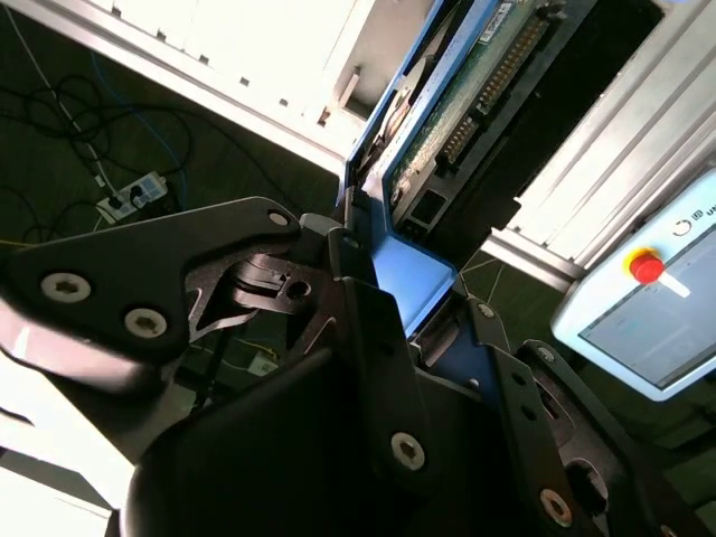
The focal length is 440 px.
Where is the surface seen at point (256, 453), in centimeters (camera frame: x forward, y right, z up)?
(6.1, -1.4, -2.6)

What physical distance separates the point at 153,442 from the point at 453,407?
5.6 cm

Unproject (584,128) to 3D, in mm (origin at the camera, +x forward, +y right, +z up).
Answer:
(424, 220, 134)

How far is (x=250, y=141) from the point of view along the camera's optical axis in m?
1.268

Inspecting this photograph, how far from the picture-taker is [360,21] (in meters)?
0.379

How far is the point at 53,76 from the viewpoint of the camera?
1179 millimetres

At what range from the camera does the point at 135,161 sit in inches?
51.04

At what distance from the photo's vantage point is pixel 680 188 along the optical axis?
0.452 meters

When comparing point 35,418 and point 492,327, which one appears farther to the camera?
point 492,327

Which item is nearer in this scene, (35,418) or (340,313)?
(35,418)

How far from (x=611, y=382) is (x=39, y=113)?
212.6 centimetres

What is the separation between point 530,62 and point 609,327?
1.594 ft

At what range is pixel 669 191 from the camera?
1.493ft

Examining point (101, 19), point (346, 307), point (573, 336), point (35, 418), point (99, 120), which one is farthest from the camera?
point (99, 120)

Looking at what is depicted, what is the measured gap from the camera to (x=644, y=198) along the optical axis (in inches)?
18.10

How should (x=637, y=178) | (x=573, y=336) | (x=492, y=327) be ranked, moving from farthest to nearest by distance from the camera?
(x=573, y=336) → (x=637, y=178) → (x=492, y=327)

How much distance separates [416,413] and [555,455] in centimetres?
3.1

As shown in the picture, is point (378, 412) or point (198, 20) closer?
point (378, 412)

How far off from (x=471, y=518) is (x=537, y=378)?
0.190 ft

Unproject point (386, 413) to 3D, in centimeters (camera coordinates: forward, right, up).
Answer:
(7.0, 0.5, -2.3)

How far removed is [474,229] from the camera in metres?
0.125

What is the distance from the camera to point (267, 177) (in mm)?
1322

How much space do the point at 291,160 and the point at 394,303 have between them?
4.122 ft
